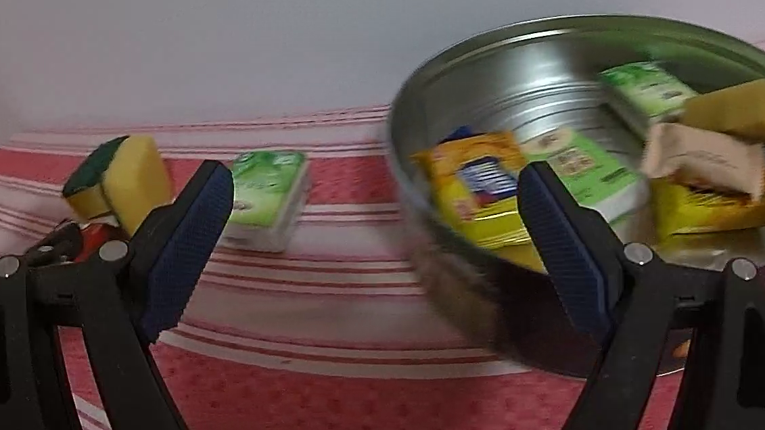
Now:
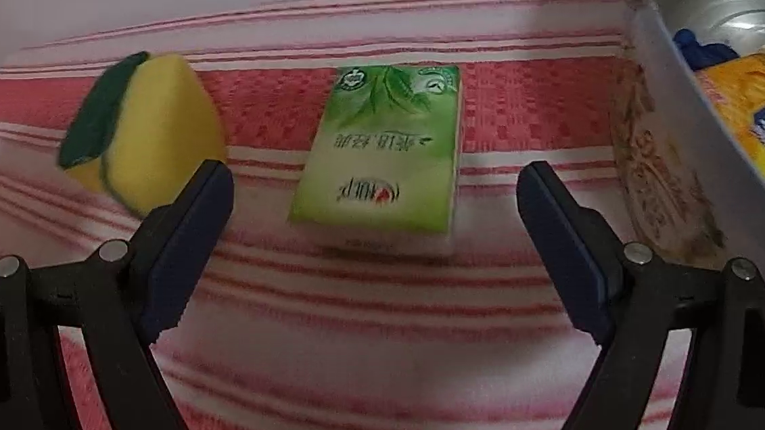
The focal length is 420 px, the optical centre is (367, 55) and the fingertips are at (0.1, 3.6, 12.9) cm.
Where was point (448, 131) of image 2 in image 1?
[288, 182]
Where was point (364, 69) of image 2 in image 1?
[250, 153]
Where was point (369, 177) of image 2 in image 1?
[240, 199]
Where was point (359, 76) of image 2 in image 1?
[247, 156]
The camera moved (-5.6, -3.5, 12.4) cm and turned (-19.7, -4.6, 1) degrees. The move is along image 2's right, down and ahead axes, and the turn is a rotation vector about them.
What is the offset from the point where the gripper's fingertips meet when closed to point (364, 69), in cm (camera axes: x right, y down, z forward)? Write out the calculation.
In image 1: (250, 153)
Lens distortion: too large to triangulate
Estimated depth ≈ 16.6 cm
Right of the camera = (x - centre x) × depth / focal length = (364 - 367) × 16.6 / 420 = -0.1 cm
Down from the camera = (y - centre y) × depth / focal length = (69 - 55) × 16.6 / 420 = 0.6 cm
From the fingertips = (right, down, depth) - fingertips = (-0.1, 0.6, 16.6) - (0.1, 3.6, 12.9) = (-0.2, -3.0, 3.7) cm
Would closing now pinch that exact spot? no
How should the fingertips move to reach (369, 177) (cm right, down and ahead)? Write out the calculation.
In image 1: (240, 199)
Lens distortion: too large to triangulate
Estimated depth ≈ 13.0 cm
Right of the camera = (x - centre x) × depth / focal length = (369 - 367) × 13.0 / 420 = 0.1 cm
Down from the camera = (y - centre y) × depth / focal length = (177 - 55) × 13.0 / 420 = 3.8 cm
From the fingertips = (right, down, depth) - fingertips = (0.1, 3.8, 13.0) - (0.1, 3.6, 12.9) = (0.0, 0.2, 0.1) cm
Would closing now pinch that exact spot? yes
